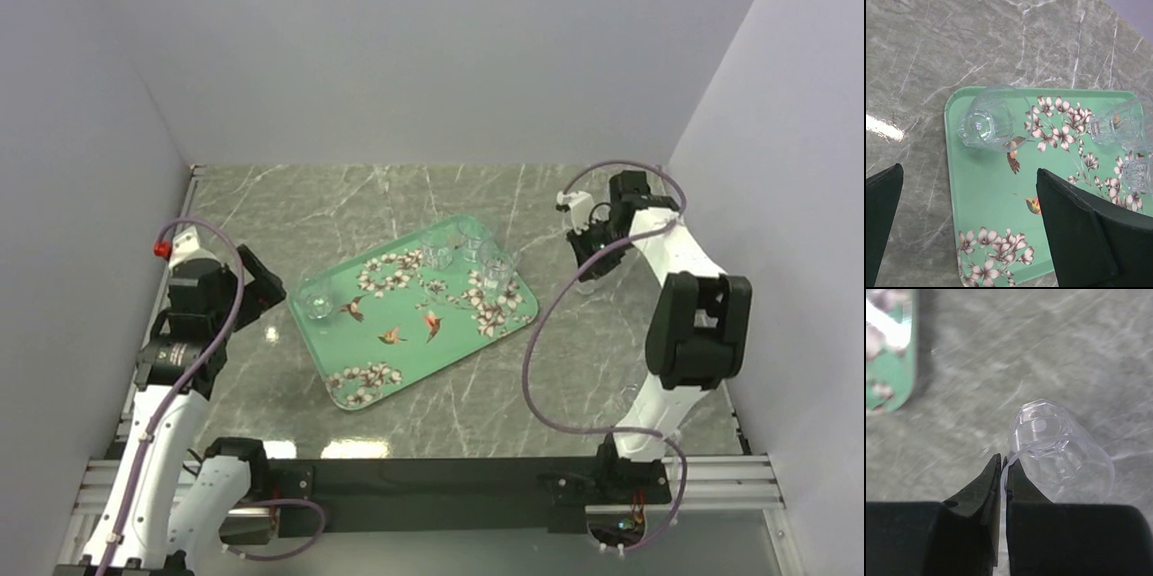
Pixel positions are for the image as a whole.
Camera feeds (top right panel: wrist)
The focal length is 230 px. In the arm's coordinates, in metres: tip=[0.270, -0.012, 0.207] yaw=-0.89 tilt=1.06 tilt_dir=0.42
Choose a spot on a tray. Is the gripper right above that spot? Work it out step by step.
Tray: at (979, 197)
Where the gripper would land: (915, 172)
Gap right in the image ≈ 0.096 m
Gap up in the image ≈ -0.036 m
Image right, in the arm's axes = (cos(yaw), sin(yaw)) = (cos(-0.89), sin(-0.89)) = (0.629, -0.777)
Image up, in the arm's axes = (-sin(yaw), cos(yaw)) = (0.777, 0.629)
Move = gap right · image right + gap up · image up = 0.096 · (0.629, -0.777) + (-0.036) · (0.777, 0.629) = (0.032, -0.097) m
Target = tip + move = (0.270, -0.012) + (0.032, -0.097) = (0.302, -0.109) m
Distance to move = √(0.032² + (-0.097)²) = 0.102 m
Lined up (within 0.02 m)? 0.102 ≥ 0.02, so no
